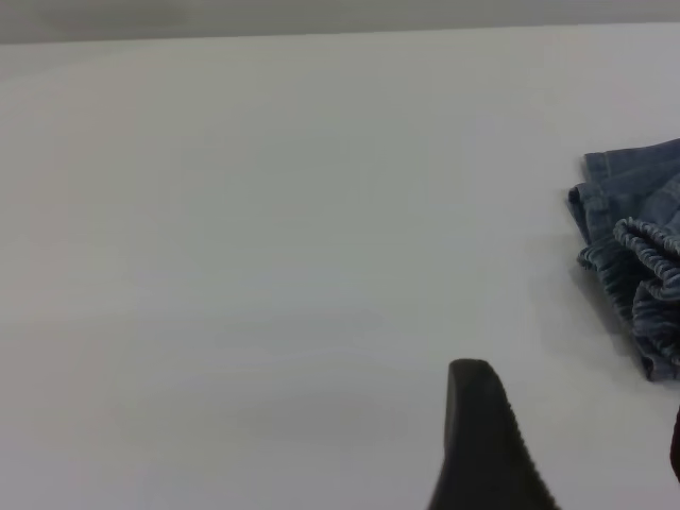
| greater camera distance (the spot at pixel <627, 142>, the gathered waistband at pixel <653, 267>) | The spot at pixel <627, 142>. |
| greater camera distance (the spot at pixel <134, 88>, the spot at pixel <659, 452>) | The spot at pixel <134, 88>. |
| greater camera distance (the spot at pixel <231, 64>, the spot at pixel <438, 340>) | The spot at pixel <231, 64>. |
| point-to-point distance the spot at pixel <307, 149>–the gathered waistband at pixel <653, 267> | 31.4 centimeters. |
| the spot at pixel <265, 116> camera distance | 63.5 centimeters. |
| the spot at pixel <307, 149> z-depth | 61.0 centimeters. |
